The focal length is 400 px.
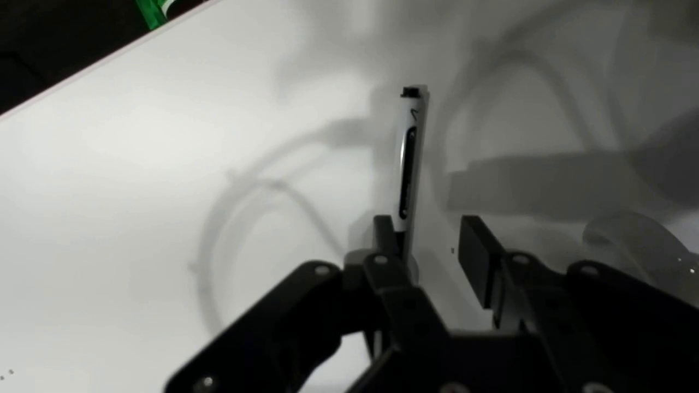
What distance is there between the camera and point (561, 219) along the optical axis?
212mm

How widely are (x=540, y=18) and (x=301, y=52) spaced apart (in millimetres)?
115

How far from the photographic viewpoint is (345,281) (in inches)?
4.89

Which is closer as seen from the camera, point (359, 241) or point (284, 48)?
point (284, 48)

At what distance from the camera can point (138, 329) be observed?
0.250 m

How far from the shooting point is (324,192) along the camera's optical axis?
0.217 meters

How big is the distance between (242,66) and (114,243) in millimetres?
130

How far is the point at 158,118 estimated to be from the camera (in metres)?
0.215

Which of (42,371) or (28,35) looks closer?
(42,371)

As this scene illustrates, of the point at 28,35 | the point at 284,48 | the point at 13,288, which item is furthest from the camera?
the point at 28,35

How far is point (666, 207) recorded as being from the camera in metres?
0.206

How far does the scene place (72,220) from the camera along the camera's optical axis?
23.5 cm

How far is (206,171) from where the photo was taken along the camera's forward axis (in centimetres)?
22.0

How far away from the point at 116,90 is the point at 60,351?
0.175 metres

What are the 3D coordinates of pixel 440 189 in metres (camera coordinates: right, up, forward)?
(0.046, 0.005, 0.212)

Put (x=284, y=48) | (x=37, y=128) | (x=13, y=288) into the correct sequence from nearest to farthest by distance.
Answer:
(x=284, y=48)
(x=37, y=128)
(x=13, y=288)

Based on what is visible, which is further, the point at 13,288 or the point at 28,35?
the point at 28,35

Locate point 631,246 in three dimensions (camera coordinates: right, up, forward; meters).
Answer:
(0.145, -0.025, 0.208)

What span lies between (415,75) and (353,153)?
0.164ft

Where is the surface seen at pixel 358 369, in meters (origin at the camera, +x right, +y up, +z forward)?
(0.003, -0.104, 0.243)

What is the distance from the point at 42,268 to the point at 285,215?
6.18 inches

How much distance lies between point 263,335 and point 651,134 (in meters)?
0.207

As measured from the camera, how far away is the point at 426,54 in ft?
0.642
